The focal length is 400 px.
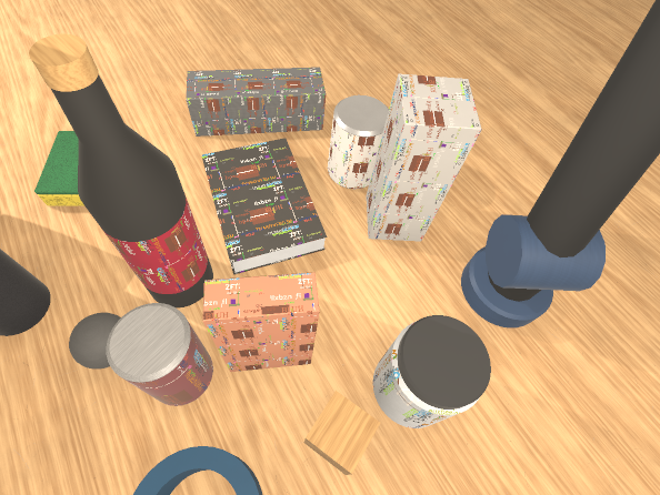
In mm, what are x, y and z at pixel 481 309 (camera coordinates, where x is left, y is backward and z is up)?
(-179, -477, -73)

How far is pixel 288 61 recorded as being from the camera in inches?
27.98

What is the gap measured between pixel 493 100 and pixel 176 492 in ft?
2.393

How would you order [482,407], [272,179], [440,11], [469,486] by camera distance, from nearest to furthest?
[469,486] → [482,407] → [272,179] → [440,11]

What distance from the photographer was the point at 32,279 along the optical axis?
42.9 cm

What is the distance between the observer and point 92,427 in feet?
1.298

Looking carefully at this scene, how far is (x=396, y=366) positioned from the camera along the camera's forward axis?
0.349 meters

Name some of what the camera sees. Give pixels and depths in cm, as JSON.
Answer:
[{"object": "can", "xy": [356, 140], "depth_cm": 49.0}, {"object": "book", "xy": [262, 205], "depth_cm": 50.8}, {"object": "box", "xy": [262, 320], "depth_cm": 30.8}]

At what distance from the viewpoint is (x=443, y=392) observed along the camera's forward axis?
324 mm

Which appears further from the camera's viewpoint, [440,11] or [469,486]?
[440,11]

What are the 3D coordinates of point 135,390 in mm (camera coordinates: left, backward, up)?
(204, -416, -149)

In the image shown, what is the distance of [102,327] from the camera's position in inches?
15.41

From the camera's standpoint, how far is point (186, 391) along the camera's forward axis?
37.4 centimetres

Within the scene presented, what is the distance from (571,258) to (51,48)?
444 millimetres

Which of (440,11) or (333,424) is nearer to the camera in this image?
(333,424)

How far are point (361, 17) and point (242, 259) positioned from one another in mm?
608

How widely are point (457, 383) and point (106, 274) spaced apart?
40.9 centimetres

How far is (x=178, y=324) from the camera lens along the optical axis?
0.331m
